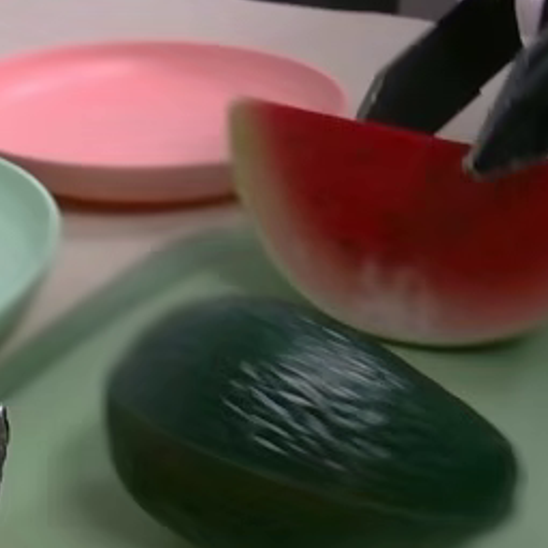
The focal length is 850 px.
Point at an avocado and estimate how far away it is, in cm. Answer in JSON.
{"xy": [274, 435], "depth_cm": 16.2}
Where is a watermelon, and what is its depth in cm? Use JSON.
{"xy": [422, 252], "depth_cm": 24.9}
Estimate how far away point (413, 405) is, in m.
0.173
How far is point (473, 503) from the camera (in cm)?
17.2
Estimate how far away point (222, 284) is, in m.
0.299
